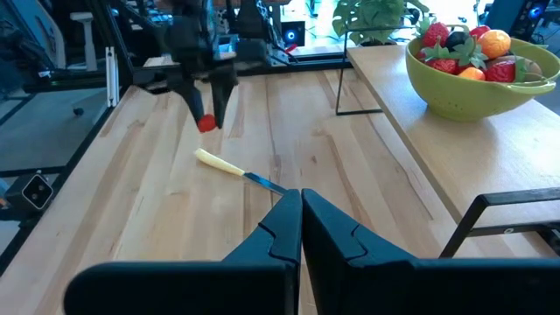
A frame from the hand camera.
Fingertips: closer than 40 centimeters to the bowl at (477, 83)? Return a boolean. true
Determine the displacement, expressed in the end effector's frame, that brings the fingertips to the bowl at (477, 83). right by 17.8 centimeters, up by 2.7 centimeters, forward by 17.9 centimeters
